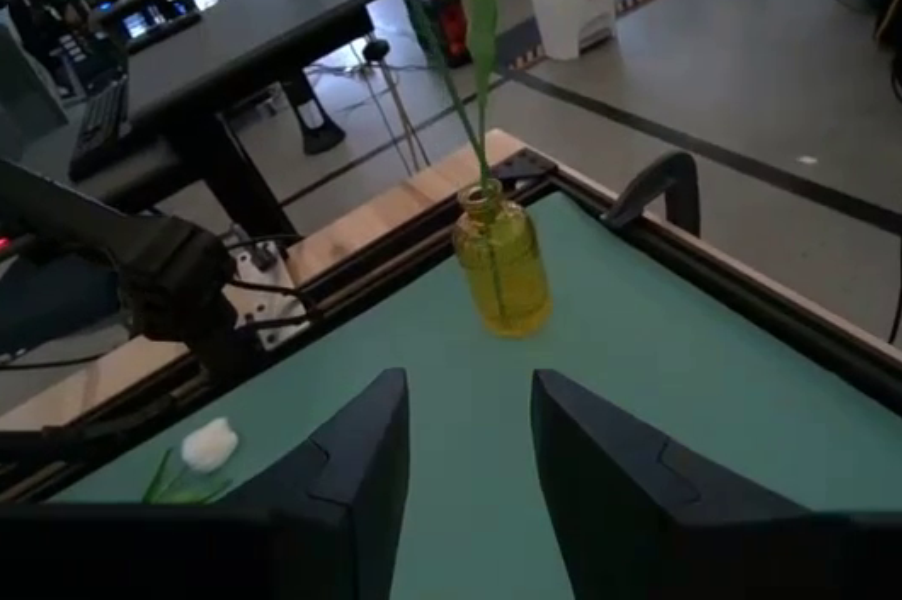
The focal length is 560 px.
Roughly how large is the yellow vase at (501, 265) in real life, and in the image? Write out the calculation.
True size ≈ 12.7 cm
Edge pixels: (481, 185), (519, 335)
Size in the image = √((519 − 481)² + (335 − 185)²) = 155 px
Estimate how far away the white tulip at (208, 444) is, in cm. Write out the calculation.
True size ≈ 3.6 cm
Edge pixels: (200, 429), (220, 466)
Size in the image = √((220 − 200)² + (466 − 429)²) = 42 px
Distance = focal length × true size ÷ size in the image = 560 × 3.6 ÷ 42 = 48.0 cm
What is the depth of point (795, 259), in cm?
147.5
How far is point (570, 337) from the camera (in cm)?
43.8
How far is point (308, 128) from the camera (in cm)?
293.8
